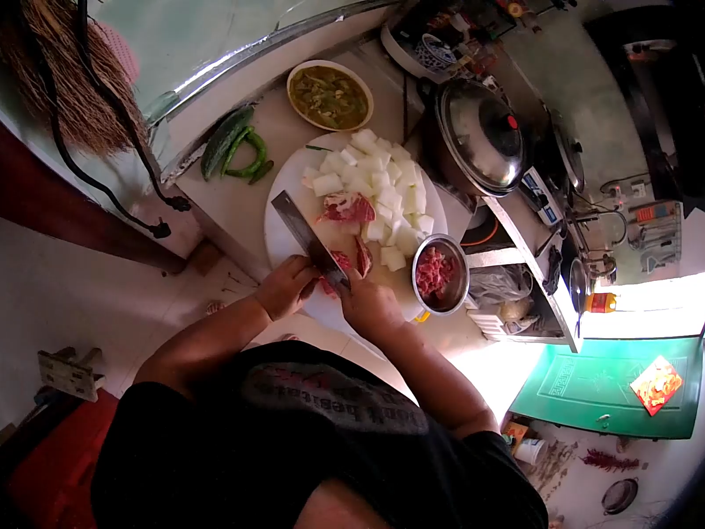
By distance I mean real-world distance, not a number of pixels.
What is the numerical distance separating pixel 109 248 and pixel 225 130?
1.971 feet

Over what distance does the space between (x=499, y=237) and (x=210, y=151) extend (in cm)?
108.6

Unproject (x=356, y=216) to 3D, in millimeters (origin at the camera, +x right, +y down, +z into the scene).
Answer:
(6, -83, 469)

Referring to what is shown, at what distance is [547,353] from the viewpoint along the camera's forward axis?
1915 millimetres

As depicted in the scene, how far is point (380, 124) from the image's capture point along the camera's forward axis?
55.2 cm

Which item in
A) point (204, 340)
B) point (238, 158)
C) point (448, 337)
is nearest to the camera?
point (204, 340)

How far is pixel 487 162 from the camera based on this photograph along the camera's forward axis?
600 millimetres

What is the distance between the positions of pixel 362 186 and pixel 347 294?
223mm

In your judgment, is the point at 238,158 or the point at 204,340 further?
the point at 238,158

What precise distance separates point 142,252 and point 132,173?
2.164 ft

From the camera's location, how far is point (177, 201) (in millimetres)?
401

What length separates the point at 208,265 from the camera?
1.05m

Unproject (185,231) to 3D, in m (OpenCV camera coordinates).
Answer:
(-0.545, -0.104, 0.761)

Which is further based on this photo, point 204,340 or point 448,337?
point 448,337

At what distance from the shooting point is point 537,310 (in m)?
1.35

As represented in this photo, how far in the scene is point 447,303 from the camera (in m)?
0.57

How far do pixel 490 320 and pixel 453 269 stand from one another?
1.14 m

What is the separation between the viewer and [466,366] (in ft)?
5.61

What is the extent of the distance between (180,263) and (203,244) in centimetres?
13.3

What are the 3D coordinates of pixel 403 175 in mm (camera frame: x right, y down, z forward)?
(106, -181, 529)

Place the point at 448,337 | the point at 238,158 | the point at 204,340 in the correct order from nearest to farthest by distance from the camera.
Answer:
1. the point at 204,340
2. the point at 238,158
3. the point at 448,337

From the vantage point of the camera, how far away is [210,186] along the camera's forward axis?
0.42m
